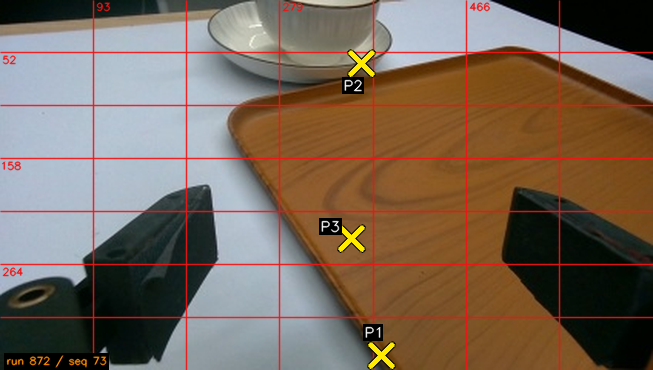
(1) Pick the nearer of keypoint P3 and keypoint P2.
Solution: keypoint P3
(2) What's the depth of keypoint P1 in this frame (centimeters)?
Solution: 13.6
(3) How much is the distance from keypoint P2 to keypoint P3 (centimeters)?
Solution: 17.3
